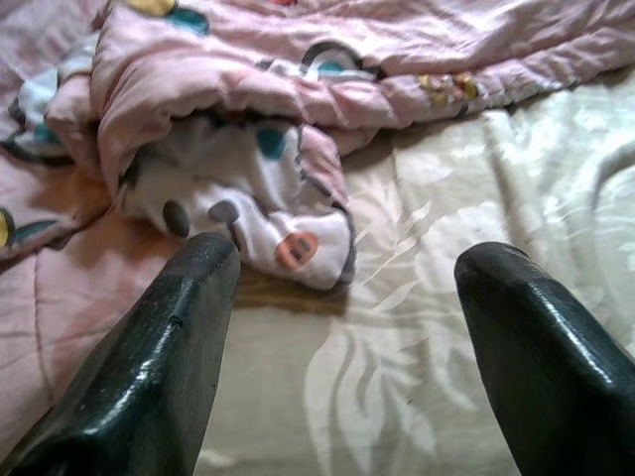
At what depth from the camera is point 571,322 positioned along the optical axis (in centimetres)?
6.2

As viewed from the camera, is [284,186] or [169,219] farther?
[284,186]

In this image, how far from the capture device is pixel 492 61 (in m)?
0.444

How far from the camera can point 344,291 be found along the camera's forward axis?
0.892ft

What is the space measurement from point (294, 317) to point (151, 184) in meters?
0.122

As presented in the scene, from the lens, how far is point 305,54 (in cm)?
36.7

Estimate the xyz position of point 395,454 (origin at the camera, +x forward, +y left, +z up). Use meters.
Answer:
(0.215, -0.041, -0.118)

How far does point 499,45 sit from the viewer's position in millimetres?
445

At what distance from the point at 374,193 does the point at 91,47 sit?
0.831 ft

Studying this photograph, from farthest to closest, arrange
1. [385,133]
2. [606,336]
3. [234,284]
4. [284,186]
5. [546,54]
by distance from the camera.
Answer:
1. [546,54]
2. [385,133]
3. [284,186]
4. [234,284]
5. [606,336]

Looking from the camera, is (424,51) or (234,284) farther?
(424,51)

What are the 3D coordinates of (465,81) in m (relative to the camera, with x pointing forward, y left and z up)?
(0.406, -0.149, 0.161)

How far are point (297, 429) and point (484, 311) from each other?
165 millimetres

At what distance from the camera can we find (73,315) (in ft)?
0.711

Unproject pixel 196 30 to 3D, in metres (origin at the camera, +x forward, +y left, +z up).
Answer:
(0.331, 0.103, 0.175)

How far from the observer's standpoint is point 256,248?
0.254 meters

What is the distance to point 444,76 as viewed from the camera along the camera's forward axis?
1.304 feet

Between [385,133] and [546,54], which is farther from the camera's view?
[546,54]

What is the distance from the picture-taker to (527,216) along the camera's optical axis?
323 millimetres

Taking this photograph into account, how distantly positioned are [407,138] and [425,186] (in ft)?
0.217

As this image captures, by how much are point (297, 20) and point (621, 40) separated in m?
0.398

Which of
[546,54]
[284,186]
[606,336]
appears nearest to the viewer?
[606,336]

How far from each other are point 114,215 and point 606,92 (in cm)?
53.5
